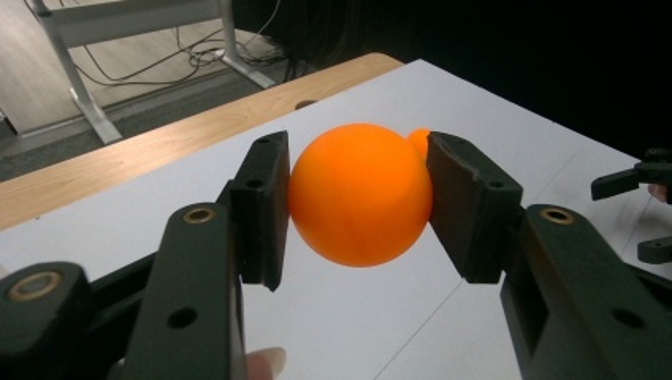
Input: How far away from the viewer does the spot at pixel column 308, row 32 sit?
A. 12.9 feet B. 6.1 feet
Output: B.
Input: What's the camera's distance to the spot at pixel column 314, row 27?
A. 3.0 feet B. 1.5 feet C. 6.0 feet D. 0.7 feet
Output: C.
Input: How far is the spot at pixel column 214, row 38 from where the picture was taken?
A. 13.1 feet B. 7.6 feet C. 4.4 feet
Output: B.
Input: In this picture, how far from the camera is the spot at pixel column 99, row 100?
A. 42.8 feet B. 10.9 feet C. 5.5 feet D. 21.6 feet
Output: C.
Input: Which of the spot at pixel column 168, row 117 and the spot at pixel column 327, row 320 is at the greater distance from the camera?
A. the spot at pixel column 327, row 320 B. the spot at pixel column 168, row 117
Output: B.
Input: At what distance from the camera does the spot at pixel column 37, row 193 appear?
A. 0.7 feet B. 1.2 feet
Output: B.
